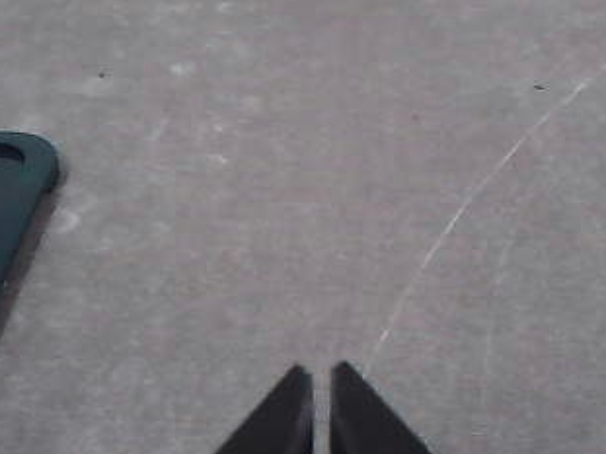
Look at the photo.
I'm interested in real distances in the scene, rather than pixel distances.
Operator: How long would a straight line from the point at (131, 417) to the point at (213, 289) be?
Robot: Approximately 6.2 centimetres
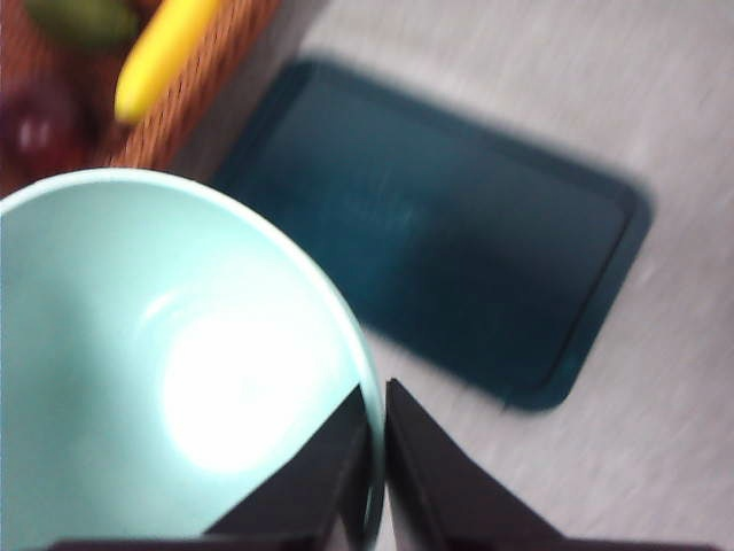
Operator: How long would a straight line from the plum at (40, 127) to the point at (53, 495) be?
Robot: Approximately 27.2 centimetres
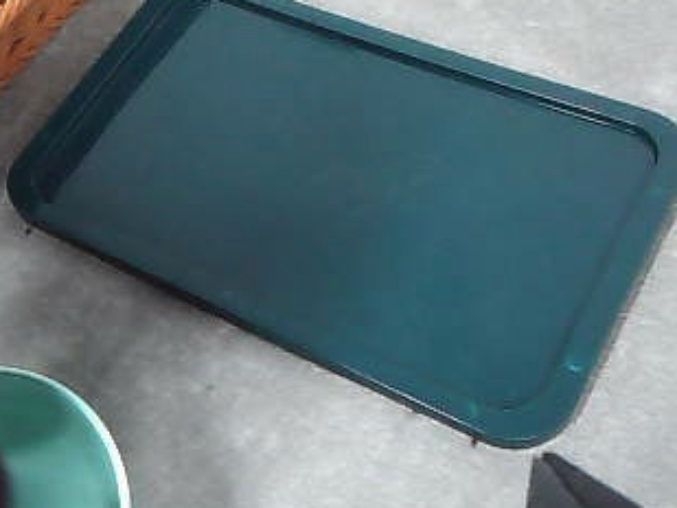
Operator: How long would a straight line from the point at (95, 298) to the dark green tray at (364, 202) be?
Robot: Approximately 12.2 centimetres
